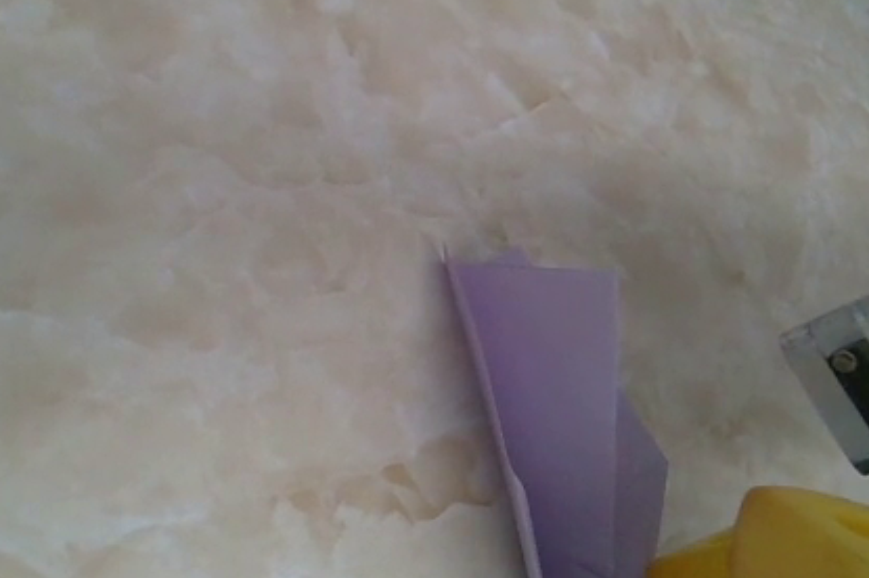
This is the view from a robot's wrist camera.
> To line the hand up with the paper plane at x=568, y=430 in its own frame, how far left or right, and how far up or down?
The gripper should go 0.078 m right and 0.123 m down.
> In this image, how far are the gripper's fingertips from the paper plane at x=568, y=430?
That's about 0.218 m.
